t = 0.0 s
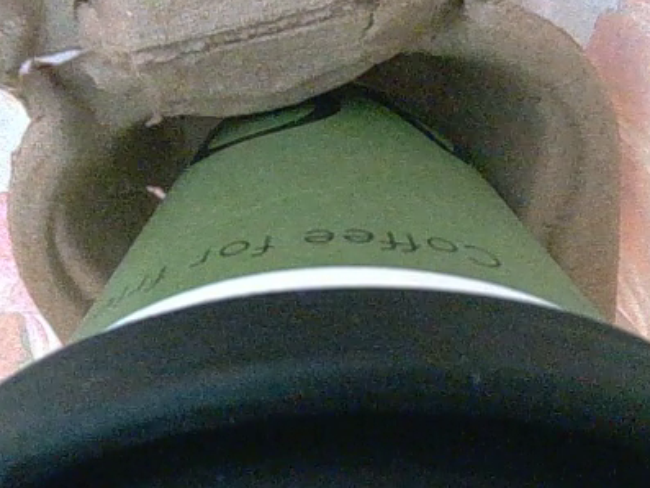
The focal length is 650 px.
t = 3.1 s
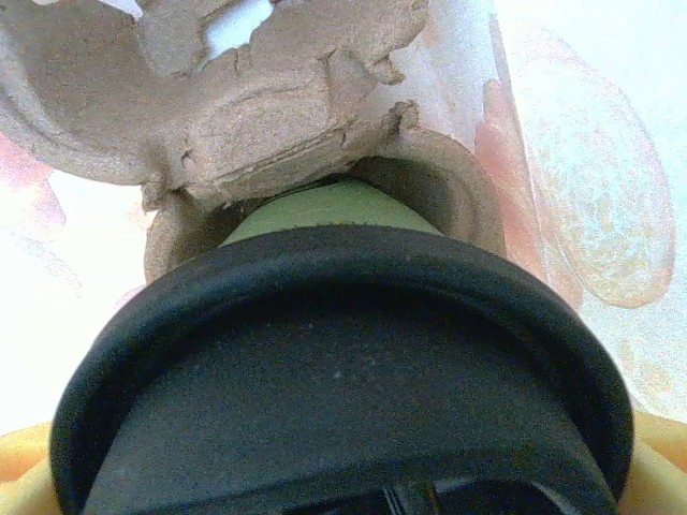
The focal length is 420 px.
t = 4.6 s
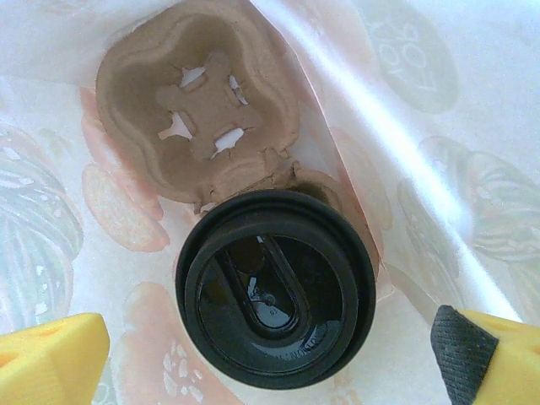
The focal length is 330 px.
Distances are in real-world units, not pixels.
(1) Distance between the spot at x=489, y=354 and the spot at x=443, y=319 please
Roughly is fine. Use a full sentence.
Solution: The estimated distance from the spot at x=443, y=319 to the spot at x=489, y=354 is 18 millimeters.
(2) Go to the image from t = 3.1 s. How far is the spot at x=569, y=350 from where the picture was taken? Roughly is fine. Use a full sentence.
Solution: The distance between the lens and the spot at x=569, y=350 is 67 millimeters.
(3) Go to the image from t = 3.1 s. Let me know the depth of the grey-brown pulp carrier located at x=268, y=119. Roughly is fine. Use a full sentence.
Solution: The grey-brown pulp carrier located at x=268, y=119 is at a depth of 103 millimeters.
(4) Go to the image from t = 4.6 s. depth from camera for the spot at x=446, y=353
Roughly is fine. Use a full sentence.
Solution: From where the picture was taken, the spot at x=446, y=353 is about 87 millimeters away.
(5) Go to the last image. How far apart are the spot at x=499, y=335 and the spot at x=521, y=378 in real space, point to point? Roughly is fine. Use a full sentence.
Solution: A straight line from the spot at x=499, y=335 to the spot at x=521, y=378 would be 11 millimeters long.
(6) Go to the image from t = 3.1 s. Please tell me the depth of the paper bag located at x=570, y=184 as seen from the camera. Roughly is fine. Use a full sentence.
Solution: The distance between the camera and the paper bag located at x=570, y=184 comes out to 164 millimeters.
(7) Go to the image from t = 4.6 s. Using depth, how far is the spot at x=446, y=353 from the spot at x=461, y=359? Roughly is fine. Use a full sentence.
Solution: The estimated distance from the spot at x=461, y=359 to the spot at x=446, y=353 is 7 millimeters.
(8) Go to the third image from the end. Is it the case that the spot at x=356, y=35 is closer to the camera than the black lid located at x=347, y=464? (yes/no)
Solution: no
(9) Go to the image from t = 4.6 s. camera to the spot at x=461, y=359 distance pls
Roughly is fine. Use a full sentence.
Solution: The z-distance from the camera to the spot at x=461, y=359 is 81 millimeters.
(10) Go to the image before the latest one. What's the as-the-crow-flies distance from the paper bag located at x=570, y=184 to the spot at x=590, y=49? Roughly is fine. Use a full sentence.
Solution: From the paper bag located at x=570, y=184 to the spot at x=590, y=49 it is 48 millimeters.
